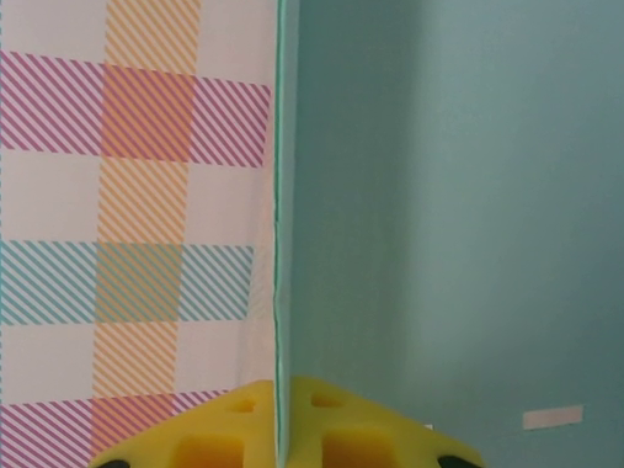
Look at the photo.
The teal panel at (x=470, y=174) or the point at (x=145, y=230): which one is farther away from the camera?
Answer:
the point at (x=145, y=230)
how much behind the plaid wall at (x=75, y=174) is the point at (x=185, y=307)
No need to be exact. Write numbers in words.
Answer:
seventy-two millimetres
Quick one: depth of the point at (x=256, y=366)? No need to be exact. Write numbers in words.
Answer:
five hundred fourteen millimetres
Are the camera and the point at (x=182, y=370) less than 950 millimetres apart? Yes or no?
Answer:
yes
